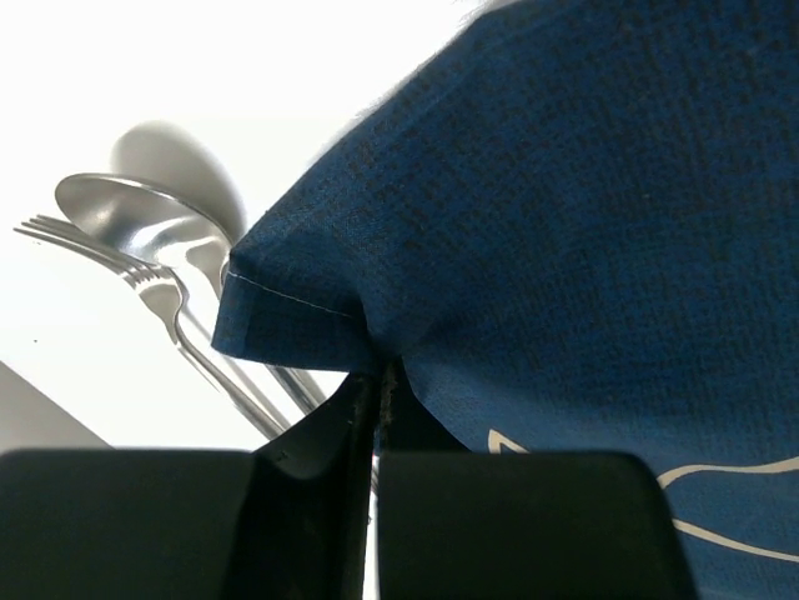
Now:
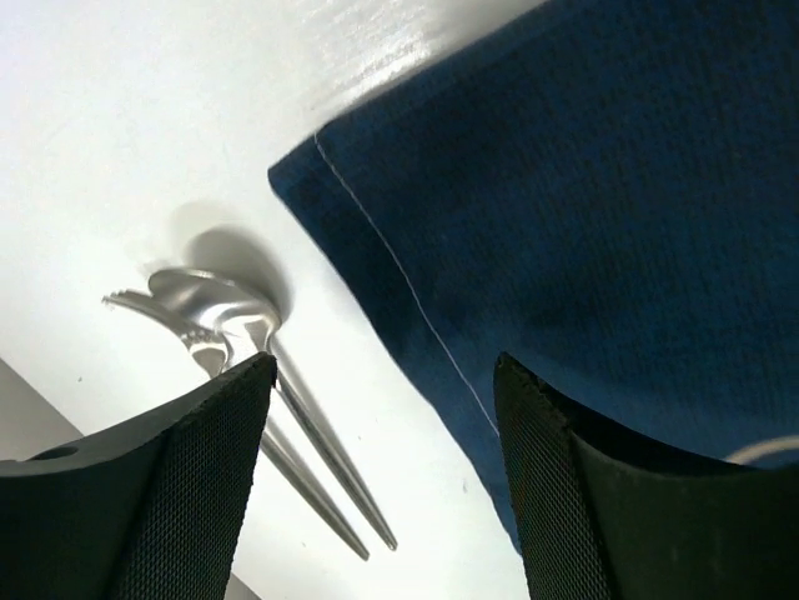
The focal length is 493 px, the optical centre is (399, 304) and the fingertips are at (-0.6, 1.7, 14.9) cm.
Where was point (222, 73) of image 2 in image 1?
out of view
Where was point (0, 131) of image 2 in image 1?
out of view
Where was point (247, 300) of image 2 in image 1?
[187, 216]
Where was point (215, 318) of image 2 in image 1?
[147, 244]
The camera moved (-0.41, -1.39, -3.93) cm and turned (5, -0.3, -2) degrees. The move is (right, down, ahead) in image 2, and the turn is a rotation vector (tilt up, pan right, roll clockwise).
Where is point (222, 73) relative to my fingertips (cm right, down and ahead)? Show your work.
Same point in image 1: out of view, so can't triangulate
Estimated depth ≈ 14.3 cm
Right of the camera = (x - centre x) * depth / focal length = (222 - 399) * 14.3 / 493 = -5.1 cm
Down from the camera = (y - centre y) * depth / focal length = (73 - 304) * 14.3 / 493 = -6.7 cm
From the fingertips = (right, down, depth) - fingertips = (-5.1, -6.7, 14.3) - (-0.6, 1.7, 14.9) = (-4.5, -8.4, -0.6) cm
Would the fingertips close on that exact spot? no
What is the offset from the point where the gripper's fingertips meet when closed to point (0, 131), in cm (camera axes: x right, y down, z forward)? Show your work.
Same point in image 1: out of view, so can't triangulate
Estimated depth ≈ 19.2 cm
Right of the camera ≈ -15.8 cm
Down from the camera ≈ -6.8 cm
From the fingertips = (right, down, depth) - fingertips = (-15.8, -6.8, 19.2) - (-0.6, 1.7, 14.9) = (-15.2, -8.5, 4.3) cm
Would the fingertips close on that exact spot? no
